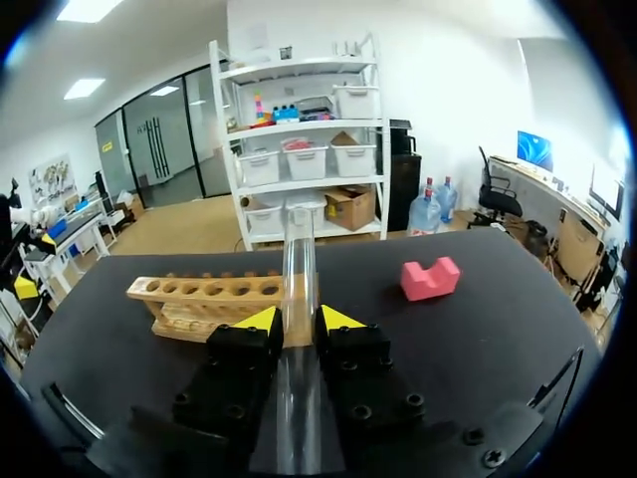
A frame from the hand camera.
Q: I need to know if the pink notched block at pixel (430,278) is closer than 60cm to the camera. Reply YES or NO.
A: YES
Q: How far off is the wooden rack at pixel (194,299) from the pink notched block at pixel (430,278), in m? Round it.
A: 0.30m
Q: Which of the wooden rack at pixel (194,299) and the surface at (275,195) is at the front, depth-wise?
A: The wooden rack at pixel (194,299)
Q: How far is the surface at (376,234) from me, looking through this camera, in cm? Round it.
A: 183cm
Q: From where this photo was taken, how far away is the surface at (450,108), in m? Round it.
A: 1.51m
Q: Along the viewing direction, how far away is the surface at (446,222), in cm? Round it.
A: 184cm
